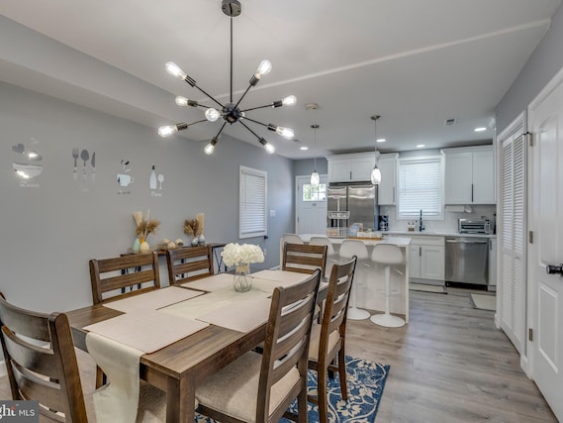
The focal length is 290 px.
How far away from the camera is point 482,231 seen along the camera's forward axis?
5102 millimetres

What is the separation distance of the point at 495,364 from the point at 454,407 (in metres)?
0.88

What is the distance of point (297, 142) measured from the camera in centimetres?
531

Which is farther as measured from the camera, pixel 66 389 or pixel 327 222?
pixel 327 222

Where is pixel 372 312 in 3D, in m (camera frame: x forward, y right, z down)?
(3.86, 1.23, 1.36)

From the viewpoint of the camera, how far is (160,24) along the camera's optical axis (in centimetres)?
212

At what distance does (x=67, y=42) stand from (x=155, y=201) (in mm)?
1767

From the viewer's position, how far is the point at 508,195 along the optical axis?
2923 millimetres

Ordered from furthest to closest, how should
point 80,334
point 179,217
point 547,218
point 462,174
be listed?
1. point 462,174
2. point 179,217
3. point 547,218
4. point 80,334

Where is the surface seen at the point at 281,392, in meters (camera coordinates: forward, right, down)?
(1.38, 0.00, 0.86)

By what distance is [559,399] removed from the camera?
180cm

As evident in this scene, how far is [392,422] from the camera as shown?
1.84 meters

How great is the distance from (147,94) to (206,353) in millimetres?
2859

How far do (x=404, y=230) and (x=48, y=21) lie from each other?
5.98m

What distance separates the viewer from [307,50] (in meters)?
2.40

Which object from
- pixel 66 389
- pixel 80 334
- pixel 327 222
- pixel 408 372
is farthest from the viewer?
pixel 327 222

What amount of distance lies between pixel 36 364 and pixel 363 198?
17.7 ft

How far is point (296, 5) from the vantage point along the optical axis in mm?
1883

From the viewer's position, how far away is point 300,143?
539 centimetres

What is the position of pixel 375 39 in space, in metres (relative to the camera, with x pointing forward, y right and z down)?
(2.23, 0.73, -1.34)

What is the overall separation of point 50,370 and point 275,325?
780mm

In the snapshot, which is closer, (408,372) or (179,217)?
(408,372)

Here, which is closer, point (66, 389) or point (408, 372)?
point (66, 389)
